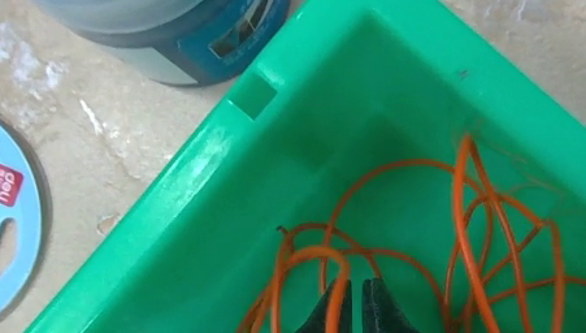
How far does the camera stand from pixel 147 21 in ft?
0.454

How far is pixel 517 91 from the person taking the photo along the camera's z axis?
3.86 inches

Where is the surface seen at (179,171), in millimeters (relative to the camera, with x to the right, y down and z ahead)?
(-20, 1, 107)

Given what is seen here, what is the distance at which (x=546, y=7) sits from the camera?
178 millimetres

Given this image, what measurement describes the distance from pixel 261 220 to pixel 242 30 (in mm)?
54

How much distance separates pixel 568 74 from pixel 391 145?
0.061 m

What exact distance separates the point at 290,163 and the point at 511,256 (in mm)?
71

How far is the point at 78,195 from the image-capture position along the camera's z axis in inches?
7.73

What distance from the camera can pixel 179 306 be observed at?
14.7cm

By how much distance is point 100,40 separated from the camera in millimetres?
150

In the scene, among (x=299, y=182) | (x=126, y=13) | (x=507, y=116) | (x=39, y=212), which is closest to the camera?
(x=507, y=116)

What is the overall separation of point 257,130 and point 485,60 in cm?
4.3

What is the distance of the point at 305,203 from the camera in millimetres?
177

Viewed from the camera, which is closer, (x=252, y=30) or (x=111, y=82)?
(x=252, y=30)

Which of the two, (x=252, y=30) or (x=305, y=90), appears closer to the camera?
(x=305, y=90)

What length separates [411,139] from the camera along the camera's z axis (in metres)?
0.171

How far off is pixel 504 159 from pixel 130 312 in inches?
3.27

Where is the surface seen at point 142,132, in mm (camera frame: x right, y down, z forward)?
(-49, -11, 195)

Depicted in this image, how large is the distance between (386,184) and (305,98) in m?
0.072

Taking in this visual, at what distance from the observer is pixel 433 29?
102 mm

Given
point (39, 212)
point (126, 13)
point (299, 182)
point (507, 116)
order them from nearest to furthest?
point (507, 116), point (126, 13), point (299, 182), point (39, 212)

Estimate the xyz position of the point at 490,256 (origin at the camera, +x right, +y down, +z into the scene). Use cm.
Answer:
(6.0, 2.7, 16.3)

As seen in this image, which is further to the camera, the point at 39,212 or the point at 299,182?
the point at 39,212
